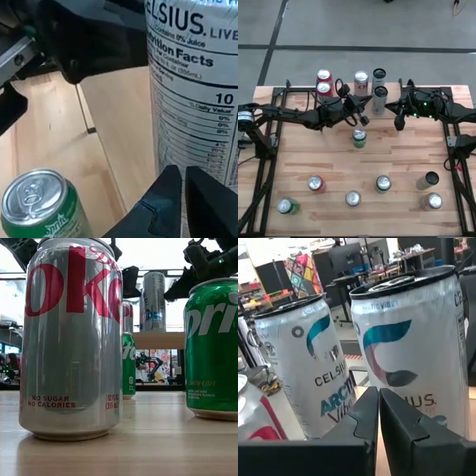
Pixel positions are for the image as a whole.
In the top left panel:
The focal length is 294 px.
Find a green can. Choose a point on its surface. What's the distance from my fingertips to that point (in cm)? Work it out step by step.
Where the fingertips would meet: at (188, 180), depth ≈ 10.9 cm
Green can: at (43, 207), depth ≈ 23.0 cm
Ahead = object depth - fingertip depth = 23.0 - 10.9 = 12.1 cm
Right of the fingertips ≈ -10.2 cm
Down from the fingertips ≈ 4.3 cm
Straight-line distance = sqrt(ahead^2 + right^2 + down^2) = sqrt(12.1^2 + (-10.2)^2 + 4.3^2) = 16.4 cm
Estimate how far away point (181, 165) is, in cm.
12.0
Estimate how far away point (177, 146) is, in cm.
11.5
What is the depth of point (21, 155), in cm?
43.9
